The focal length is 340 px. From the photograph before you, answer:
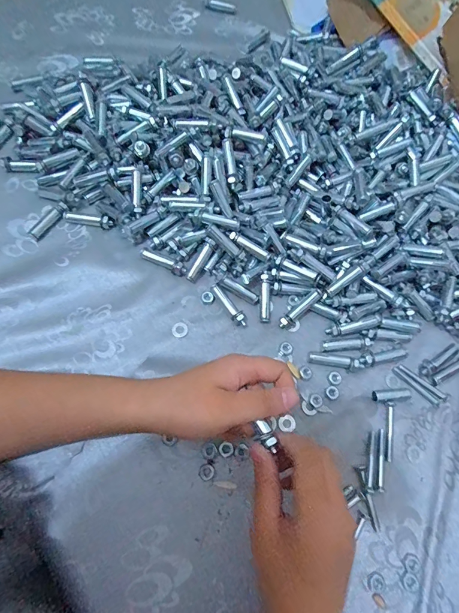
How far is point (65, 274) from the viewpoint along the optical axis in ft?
1.20

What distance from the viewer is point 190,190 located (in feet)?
1.28

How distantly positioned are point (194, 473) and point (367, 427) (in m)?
0.17

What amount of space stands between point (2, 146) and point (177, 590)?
0.50 meters

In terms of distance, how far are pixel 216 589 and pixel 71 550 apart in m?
0.12

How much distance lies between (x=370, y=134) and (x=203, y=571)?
1.655 ft

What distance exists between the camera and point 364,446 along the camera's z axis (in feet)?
1.08

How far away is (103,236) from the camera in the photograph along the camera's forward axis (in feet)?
1.27

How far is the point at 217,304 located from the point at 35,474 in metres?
0.23

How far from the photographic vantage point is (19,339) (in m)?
0.34

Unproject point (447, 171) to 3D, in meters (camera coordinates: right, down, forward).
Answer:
(0.267, -0.166, 0.421)

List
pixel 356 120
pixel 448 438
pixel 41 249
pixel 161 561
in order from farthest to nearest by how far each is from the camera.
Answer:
pixel 356 120 > pixel 41 249 > pixel 448 438 > pixel 161 561

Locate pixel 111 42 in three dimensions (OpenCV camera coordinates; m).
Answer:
(-0.172, -0.383, 0.499)

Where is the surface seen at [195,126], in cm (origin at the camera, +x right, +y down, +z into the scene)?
(-3.8, -19.7, 37.6)

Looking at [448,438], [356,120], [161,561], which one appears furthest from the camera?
[356,120]

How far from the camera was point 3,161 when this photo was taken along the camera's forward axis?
39.8 centimetres

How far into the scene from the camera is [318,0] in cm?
55.4

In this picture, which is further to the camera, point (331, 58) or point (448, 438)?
point (331, 58)

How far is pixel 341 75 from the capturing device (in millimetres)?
459

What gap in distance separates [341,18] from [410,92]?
0.18 metres

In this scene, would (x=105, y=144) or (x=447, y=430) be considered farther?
(x=105, y=144)

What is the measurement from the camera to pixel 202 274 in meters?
0.38

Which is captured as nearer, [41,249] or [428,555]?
[428,555]
